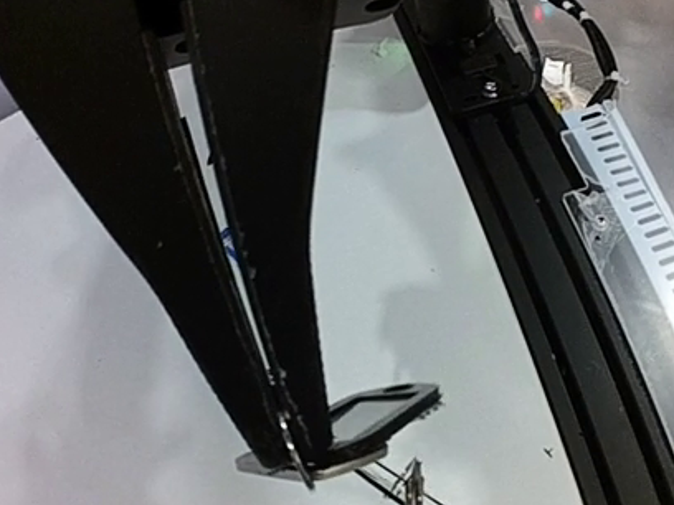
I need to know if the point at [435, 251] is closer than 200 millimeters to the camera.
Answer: no
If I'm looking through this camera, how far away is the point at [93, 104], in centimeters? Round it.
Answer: 6 centimeters
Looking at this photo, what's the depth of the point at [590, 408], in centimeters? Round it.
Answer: 29 centimeters
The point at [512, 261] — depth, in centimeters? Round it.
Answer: 35 centimeters
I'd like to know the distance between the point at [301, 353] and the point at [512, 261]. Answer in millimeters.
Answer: 302 millimeters
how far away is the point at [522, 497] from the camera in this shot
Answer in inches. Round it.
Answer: 11 inches
